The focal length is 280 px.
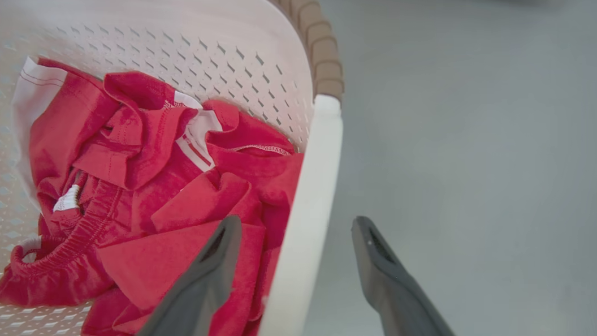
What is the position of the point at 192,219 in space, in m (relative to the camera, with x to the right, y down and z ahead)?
(-0.075, 0.036, 0.189)

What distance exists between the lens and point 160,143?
0.205m

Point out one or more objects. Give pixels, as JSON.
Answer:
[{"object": "basket", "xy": [156, 18]}]

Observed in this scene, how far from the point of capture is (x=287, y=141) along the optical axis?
203mm

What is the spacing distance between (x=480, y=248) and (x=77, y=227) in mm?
281

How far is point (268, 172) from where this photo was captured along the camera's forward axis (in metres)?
0.194

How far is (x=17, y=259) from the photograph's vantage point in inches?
6.65

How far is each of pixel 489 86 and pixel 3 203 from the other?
36.2 cm

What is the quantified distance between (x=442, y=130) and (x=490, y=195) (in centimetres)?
5.7

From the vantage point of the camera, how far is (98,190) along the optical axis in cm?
19.3

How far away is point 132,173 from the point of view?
19.9 cm

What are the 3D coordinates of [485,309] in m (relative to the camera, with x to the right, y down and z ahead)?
(0.125, 0.094, 0.174)

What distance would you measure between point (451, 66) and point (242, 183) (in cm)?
18.5

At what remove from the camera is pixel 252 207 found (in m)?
0.180

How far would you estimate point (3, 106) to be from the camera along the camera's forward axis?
0.180 meters
